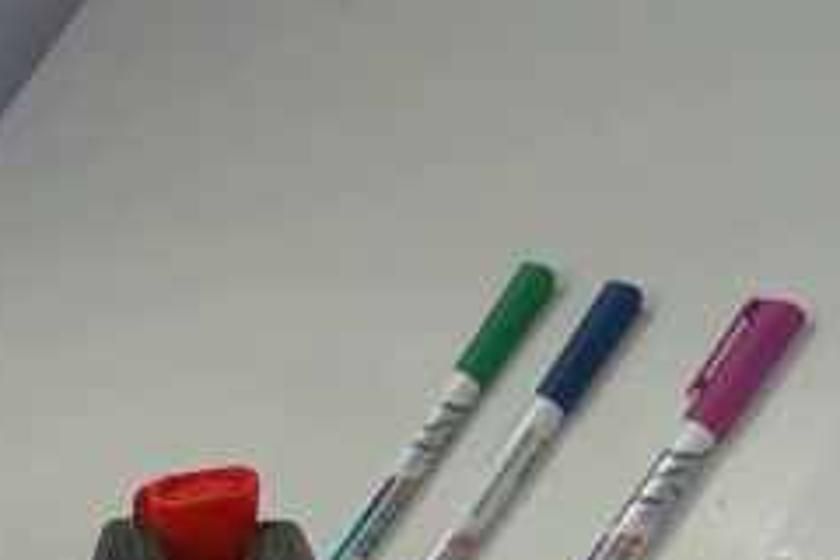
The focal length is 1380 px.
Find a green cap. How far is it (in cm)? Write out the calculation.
Pixel: (530, 292)
Opposite edges: (473, 377), (546, 266)
Apparent size = sqrt((546 - 473)**2 + (377 - 266)**2) = 133 px
True size ~ 4.1 cm
Depth = focal length * true size / apparent size = 1380 * 4.1 / 133 = 42.5 cm
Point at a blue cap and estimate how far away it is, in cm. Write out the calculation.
Pixel: (614, 309)
Opposite edges: (554, 402), (632, 285)
Apparent size = sqrt((632 - 554)**2 + (402 - 285)**2) = 141 px
True size ~ 4.1 cm
Depth = focal length * true size / apparent size = 1380 * 4.1 / 141 = 40.1 cm
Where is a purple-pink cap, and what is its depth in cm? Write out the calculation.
Pixel: (764, 334)
Opposite edges: (700, 422), (784, 302)
Apparent size = sqrt((784 - 700)**2 + (422 - 302)**2) = 146 px
True size ~ 3.9 cm
Depth = focal length * true size / apparent size = 1380 * 3.9 / 146 = 36.9 cm
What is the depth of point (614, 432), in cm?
38.0
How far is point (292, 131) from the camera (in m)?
0.576
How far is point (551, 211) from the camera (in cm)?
44.7
